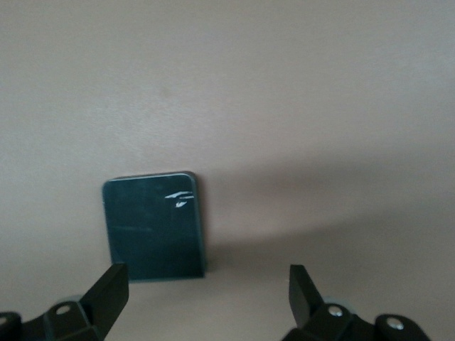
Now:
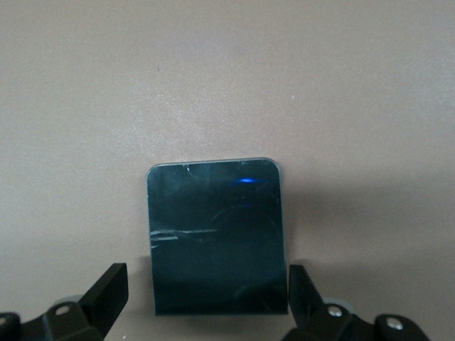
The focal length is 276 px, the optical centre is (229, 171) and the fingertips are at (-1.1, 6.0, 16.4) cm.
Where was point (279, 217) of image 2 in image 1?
[194, 215]
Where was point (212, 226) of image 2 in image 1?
[149, 221]
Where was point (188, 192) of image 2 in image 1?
[131, 199]
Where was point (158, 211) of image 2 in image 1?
[111, 212]
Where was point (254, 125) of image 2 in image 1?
[179, 147]
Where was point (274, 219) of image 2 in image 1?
[190, 214]
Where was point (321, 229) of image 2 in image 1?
[226, 215]
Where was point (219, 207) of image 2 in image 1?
[154, 209]
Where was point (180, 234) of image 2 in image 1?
[129, 228]
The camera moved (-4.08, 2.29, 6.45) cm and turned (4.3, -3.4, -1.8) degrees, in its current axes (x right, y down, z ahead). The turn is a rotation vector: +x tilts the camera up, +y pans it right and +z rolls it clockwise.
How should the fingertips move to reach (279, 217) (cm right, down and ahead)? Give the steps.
Match in image 1: (194, 215)
Lens distortion: small
Without the rotation = (194, 215) rotated by (-4.3, 3.4, 1.8) degrees = (208, 235)
Parallax in x = 208 - 279 = -71 px
Pixels from centre = 208 - 229 = -21 px
Depth = (focal length · move right - pixels from centre · move ahead) / parallax = (276 · (-4.08) - (-21) · 6.45) / (-71) = (-1126.08 - (-135.45)) / (-71) = -990.63 / (-71) = 14.0 cm
Right of the camera = (x - centre x) · depth / focal length = (279 - 229) · 14.0 / 276 = 2.5 cm
Down from the camera = (y - centre y) · depth / focal length = (217 - 171) · 14.0 / 276 = 2.3 cm
From the fingertips = (right, down, depth) - fingertips = (2.5, 2.3, 14.0) - (-1.1, 6.0, 16.4) = (3.6, -3.7, -2.4) cm
If I closed now, would that point be between the fingertips? no
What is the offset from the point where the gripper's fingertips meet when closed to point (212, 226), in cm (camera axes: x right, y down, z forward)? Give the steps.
Match in image 1: (149, 221)
Lens distortion: small
Without the rotation = (149, 221) rotated by (-4.3, 3.4, 1.8) degrees = (163, 239)
Parallax in x = 163 - 212 = -49 px
Pixels from centre = 163 - 229 = -66 px
Depth = (focal length · move right - pixels from centre · move ahead) / parallax = (276 · (-4.08) - (-66) · 6.45) / (-49) = (-1126.08 - (-425.7)) / (-49) = -700.38 / (-49) = 14.3 cm
Right of the camera = (x - centre x) · depth / focal length = (212 - 229) · 14.3 / 276 = -0.9 cm
Down from the camera = (y - centre y) · depth / focal length = (226 - 171) · 14.3 / 276 = 2.8 cm
From the fingertips = (right, down, depth) - fingertips = (-0.9, 2.8, 14.3) - (-1.1, 6.0, 16.4) = (0.2, -3.2, -2.1) cm
If I closed now, would that point be between the fingertips? no
